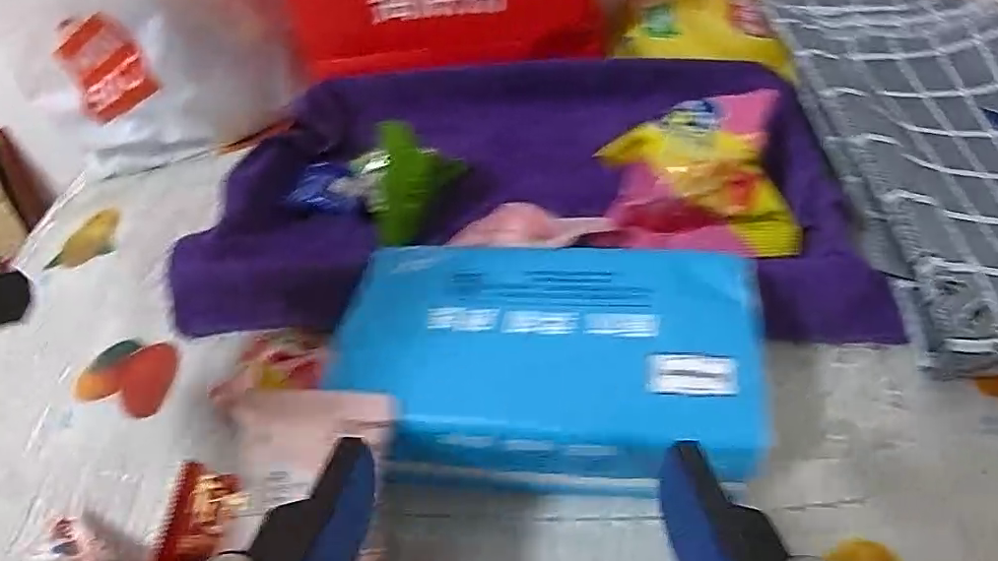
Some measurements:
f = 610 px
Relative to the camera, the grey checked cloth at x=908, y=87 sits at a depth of 34.6 cm.
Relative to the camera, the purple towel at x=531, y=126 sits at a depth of 40.1 cm.
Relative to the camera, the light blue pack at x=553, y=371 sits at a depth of 19.8 cm.
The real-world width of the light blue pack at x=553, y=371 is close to 9.0 cm.
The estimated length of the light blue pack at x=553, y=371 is 15.1 cm.
